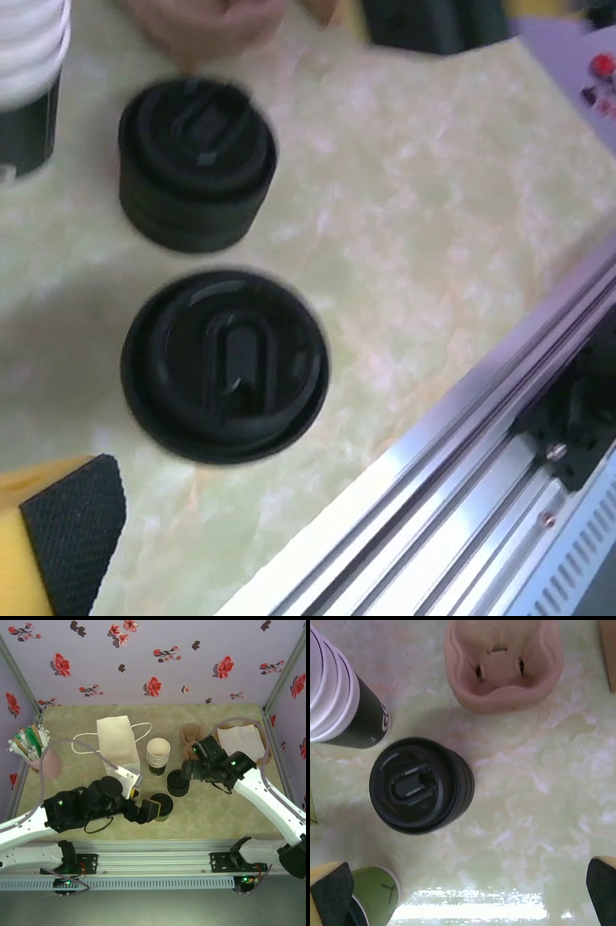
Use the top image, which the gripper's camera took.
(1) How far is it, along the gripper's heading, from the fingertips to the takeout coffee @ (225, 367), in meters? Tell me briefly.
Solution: Approximately 0.108 m.
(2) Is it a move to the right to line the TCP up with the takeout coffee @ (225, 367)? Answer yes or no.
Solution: No.
